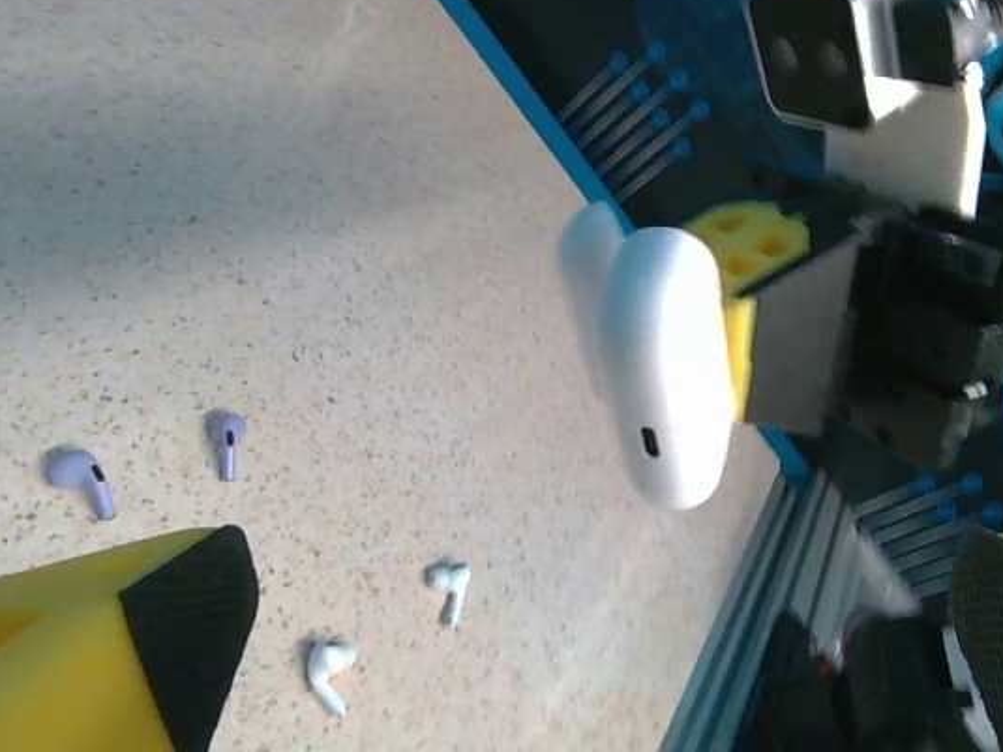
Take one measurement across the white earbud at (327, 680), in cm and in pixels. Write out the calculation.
Physical size ~ 2.5 cm
Endpoints: (323, 702), (335, 644)
Apparent size = sqrt((335 - 323)**2 + (702 - 644)**2) = 59 px
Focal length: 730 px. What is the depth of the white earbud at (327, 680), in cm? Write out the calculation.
Depth = focal length * physical size / apparent size = 730 * 2.5 / 59 = 30.9 cm
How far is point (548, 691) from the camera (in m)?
0.41
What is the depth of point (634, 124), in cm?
76.7
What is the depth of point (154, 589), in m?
0.07
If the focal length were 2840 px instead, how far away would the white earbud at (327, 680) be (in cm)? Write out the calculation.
Depth = focal length * physical size / apparent size = 2840 * 2.5 / 59 = 120.3 cm
